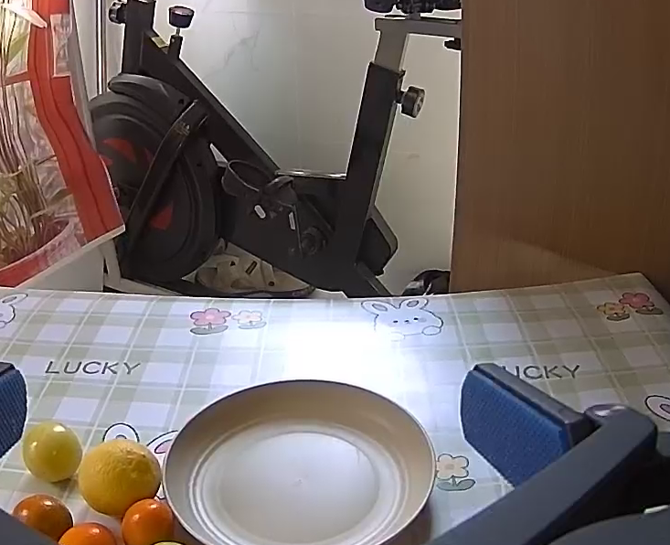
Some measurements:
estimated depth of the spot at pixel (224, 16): 1.6 metres
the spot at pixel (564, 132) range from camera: 0.7 metres
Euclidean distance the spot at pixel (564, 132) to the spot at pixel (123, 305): 0.5 metres
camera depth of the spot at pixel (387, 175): 1.5 metres
